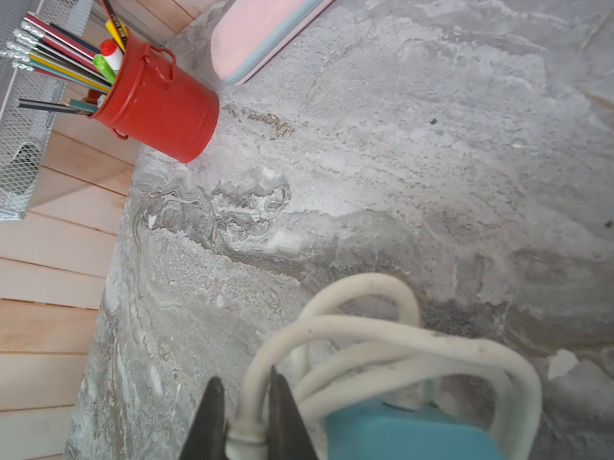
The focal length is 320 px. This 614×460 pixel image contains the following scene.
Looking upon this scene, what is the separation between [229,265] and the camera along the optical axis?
0.285 m

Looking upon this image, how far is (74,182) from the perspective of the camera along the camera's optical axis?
0.446 meters

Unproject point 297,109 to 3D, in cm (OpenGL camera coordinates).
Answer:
(-1.0, 9.9, -27.9)

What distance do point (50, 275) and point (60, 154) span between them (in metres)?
0.173

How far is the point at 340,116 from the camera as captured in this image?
0.250 m

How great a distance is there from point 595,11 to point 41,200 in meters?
0.579

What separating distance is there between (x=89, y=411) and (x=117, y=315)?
114 mm

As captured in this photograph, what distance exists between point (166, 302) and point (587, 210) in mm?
328

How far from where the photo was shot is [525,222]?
0.171 m

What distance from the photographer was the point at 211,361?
0.269m

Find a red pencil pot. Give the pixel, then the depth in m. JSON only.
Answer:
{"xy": [156, 116], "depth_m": 0.300}

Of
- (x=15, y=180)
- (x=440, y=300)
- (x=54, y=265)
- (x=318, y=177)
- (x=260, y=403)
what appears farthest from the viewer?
(x=54, y=265)

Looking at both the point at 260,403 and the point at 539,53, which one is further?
the point at 539,53

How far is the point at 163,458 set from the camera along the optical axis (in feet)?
0.904

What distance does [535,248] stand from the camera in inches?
6.58

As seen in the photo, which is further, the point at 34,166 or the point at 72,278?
the point at 72,278

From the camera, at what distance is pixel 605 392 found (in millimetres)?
146

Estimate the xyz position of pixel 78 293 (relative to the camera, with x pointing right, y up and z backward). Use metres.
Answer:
(-0.360, -0.094, -0.452)
